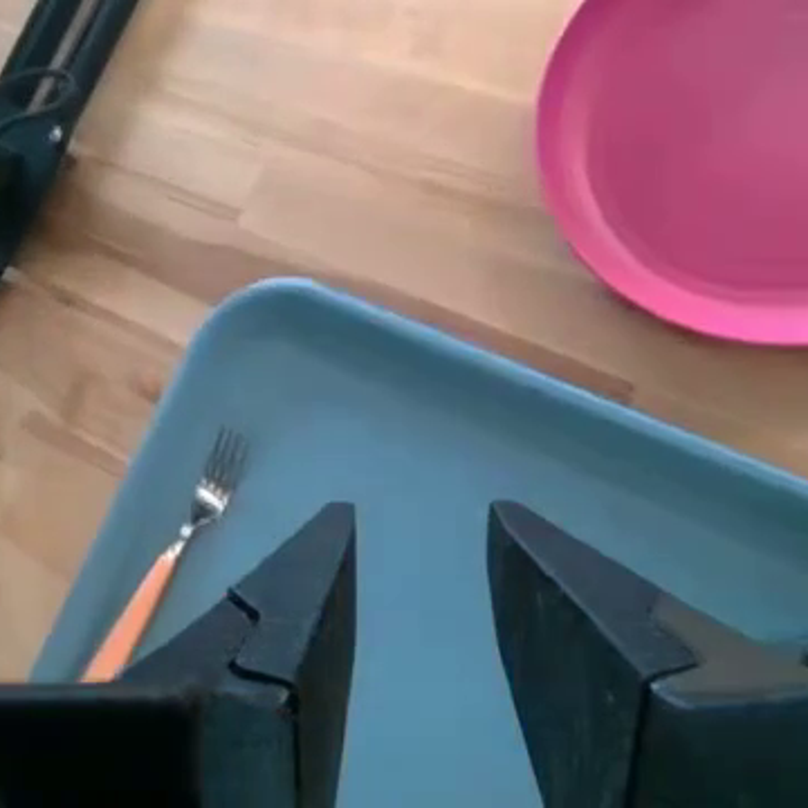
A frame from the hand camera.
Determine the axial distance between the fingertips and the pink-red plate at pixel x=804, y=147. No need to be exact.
~0.31 m.
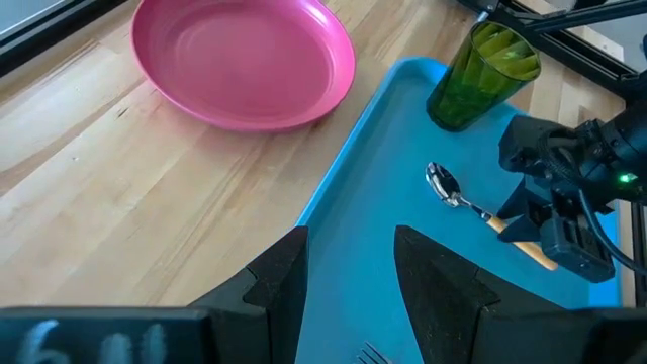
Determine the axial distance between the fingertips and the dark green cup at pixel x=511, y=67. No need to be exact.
~0.31 m.
